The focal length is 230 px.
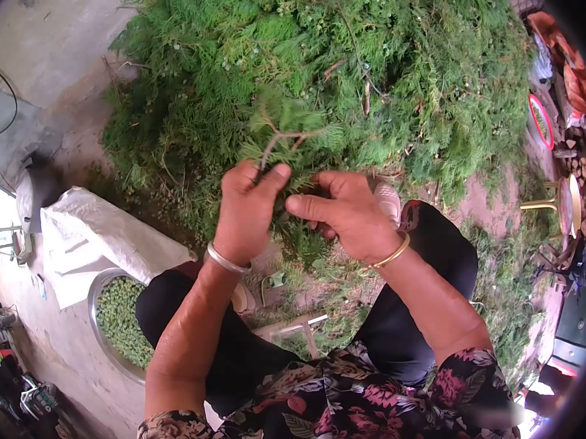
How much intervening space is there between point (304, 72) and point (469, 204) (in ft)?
2.517

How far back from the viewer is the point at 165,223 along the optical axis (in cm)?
70.6

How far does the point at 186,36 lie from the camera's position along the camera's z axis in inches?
15.79

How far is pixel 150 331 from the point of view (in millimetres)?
272

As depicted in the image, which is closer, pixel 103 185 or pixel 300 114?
pixel 300 114

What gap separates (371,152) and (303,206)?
0.533 metres

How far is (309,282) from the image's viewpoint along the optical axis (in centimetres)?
68.7

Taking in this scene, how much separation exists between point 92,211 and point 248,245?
67.9 centimetres

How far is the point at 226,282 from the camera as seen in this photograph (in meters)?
0.224

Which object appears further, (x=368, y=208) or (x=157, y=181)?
(x=157, y=181)

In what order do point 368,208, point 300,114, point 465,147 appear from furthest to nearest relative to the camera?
1. point 465,147
2. point 300,114
3. point 368,208

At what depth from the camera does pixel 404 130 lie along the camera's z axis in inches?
22.05

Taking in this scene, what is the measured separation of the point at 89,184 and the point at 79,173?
13.7 centimetres

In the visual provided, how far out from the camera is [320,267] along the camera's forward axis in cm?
68.0

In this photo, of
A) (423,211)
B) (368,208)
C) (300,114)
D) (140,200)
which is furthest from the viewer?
(140,200)

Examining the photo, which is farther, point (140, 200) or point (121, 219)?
point (140, 200)

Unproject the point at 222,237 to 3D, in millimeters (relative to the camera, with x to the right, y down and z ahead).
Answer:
(-71, 19, 220)

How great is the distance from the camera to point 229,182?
220mm

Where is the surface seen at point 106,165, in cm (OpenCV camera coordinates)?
(-79.1, -22.5, 69.6)

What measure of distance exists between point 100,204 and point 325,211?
764 millimetres

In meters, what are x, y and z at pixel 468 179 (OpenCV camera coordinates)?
(0.704, -0.147, 0.682)

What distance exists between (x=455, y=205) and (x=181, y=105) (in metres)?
0.975

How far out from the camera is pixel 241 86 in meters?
0.483
